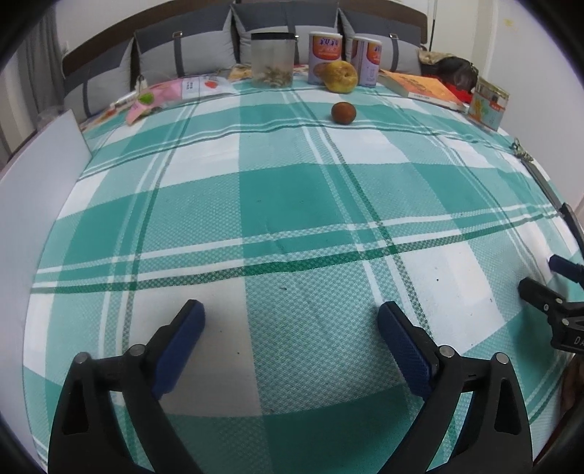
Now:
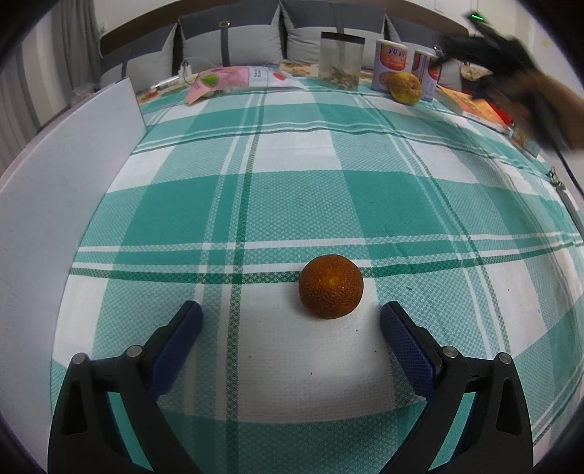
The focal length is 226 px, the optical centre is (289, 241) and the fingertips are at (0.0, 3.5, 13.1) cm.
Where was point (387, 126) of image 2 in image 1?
[306, 118]
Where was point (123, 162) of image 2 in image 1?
[70, 189]
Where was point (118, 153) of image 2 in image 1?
[63, 183]
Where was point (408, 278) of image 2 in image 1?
[284, 277]
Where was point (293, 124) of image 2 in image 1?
[209, 132]
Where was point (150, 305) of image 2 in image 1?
[77, 312]
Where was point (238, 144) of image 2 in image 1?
[156, 161]
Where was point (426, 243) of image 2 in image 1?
[314, 236]
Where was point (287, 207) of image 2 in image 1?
[179, 216]
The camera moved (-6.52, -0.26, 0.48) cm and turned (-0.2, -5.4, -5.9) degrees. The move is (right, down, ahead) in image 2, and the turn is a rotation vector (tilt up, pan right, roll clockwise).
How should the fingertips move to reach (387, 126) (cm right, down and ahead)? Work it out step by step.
In image 1: (306, 118)
Lens distortion: too large to triangulate
Estimated depth ≈ 24.6 cm
Right of the camera ≈ 12.7 cm
Down from the camera ≈ -14.9 cm
From the fingertips = (right, down, depth) − fingertips = (12.7, -14.9, 24.6) − (0.0, 3.5, 13.1) = (12.7, -18.4, 11.5) cm
Between the fingers? no
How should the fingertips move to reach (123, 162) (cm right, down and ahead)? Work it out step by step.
In image 1: (70, 189)
Lens distortion: too large to triangulate
Estimated depth ≈ 21.5 cm
Right of the camera ≈ -21.0 cm
Down from the camera ≈ -10.0 cm
From the fingertips = (right, down, depth) − fingertips = (-21.0, -10.0, 21.5) − (0.0, 3.5, 13.1) = (-21.0, -13.5, 8.4) cm
Between the fingers? no
